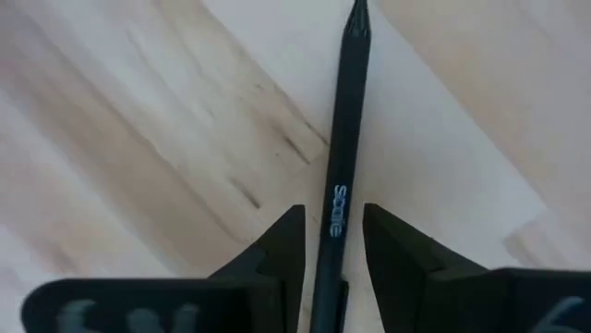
Input: Not the pixel distance, the real one: how far is pixel (418,316) from the black pen at (343,129) (centimetres)? Leave out the unit.
Output: 6.5
Input: What is the distance between the camera and pixel (331,265) (centimetres)? Leave out the unit.
Output: 11.7
Input: Tell me how far into the scene pixel (347,288) sits, measured from the camera. Answer in centimetres. Leave out the unit.
Output: 12.2
Input: Is distance camera to the black pen at (343,129) smaller than 25 centimetres?
Output: yes
Input: Is pixel (396,26) set back farther from the camera than pixel (382,227)?
Output: yes
